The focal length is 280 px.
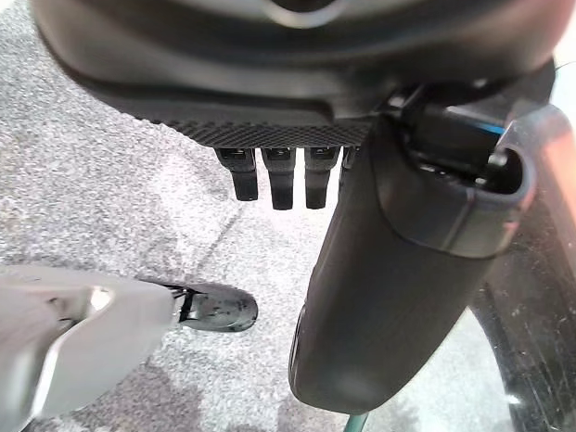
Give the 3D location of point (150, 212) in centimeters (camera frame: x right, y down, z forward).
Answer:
(-21.3, -0.4, 44.9)

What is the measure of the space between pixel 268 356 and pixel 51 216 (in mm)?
376

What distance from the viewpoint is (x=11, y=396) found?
0.123m

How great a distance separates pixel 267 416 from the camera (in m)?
0.418

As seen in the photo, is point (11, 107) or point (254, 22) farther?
point (11, 107)

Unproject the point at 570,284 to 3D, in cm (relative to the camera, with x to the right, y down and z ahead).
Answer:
(18.8, 4.5, 17.8)

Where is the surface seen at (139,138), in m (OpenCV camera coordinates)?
(-0.241, -0.125, 0.476)

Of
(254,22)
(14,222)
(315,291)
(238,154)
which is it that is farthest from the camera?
(14,222)

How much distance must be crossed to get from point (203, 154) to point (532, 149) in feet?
1.452

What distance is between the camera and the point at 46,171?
1.401 ft

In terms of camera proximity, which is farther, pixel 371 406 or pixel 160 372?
pixel 160 372

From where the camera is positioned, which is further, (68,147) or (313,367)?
(68,147)

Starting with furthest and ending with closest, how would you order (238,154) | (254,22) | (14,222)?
(14,222) → (238,154) → (254,22)

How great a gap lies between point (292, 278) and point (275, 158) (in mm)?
369

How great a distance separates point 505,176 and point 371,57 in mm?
33

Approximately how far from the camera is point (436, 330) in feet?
0.194

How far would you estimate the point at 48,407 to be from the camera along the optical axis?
0.140m

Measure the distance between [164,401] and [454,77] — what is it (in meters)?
0.489

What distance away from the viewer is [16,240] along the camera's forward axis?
393mm

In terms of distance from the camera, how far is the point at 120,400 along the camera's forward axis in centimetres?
37.9

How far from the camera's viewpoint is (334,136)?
3.26 inches

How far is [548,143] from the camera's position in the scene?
21.4cm

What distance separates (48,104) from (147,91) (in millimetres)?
547
